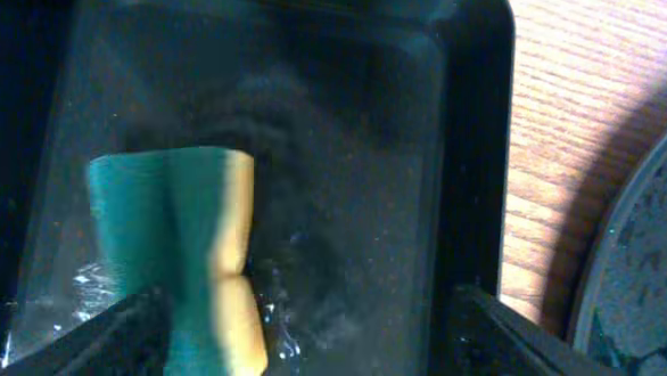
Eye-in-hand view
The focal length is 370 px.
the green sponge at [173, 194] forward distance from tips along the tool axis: 3.5 centimetres.
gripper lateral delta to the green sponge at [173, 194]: Left by 4.4 centimetres.
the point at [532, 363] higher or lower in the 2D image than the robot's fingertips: Lower.
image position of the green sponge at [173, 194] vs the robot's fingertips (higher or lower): Higher.
